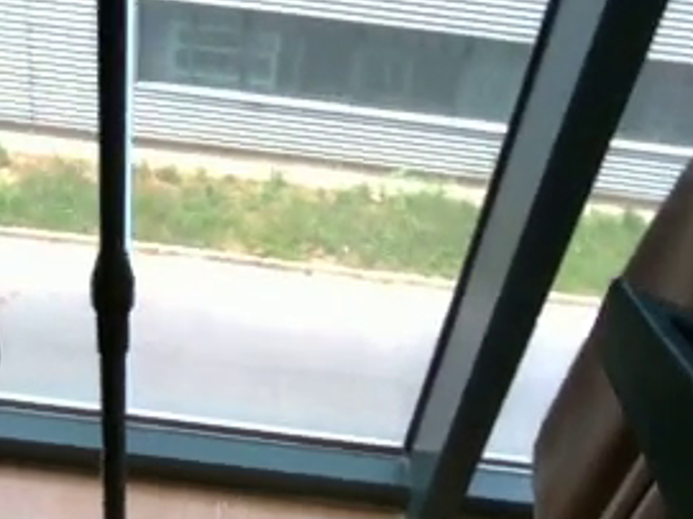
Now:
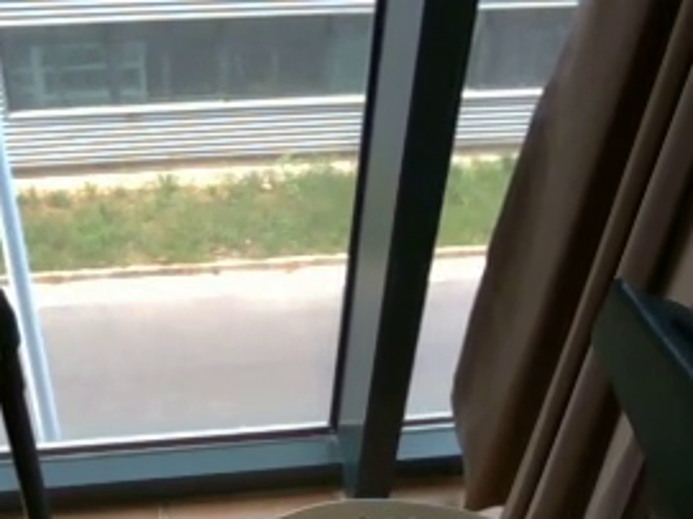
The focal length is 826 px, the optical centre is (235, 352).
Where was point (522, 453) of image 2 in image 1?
[597, 512]
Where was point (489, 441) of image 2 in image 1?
[566, 496]
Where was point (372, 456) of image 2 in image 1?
[442, 486]
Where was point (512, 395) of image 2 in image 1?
[598, 451]
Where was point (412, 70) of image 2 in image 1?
[560, 104]
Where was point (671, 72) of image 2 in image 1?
out of view
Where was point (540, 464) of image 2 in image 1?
out of view
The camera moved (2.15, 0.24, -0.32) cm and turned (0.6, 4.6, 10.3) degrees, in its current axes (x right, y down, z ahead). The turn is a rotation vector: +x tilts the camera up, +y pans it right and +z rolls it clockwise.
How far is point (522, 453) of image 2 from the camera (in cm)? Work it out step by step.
Match in image 1: (597, 512)
Lens distortion: small
With the camera's turn undone = (597, 512) rotated by (-0.6, -4.6, -10.3) degrees = (544, 456)
Disparity in x = 544 - 522 = 22 px
Pixels from centre = 544 - 235 = 309 px
Depth = (focal length * move right - pixels from centre * move ahead) / disparity = (826 * 2.15 - 309 * (-0.32)) / 22 = (1775.9 - (-98.88)) / 22 = 1874.78 / 22 = 85.2 cm
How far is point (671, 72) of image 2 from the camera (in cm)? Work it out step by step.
Match in image 1: out of view, so can't triangulate
Depth by eye ≈ 64.3 cm
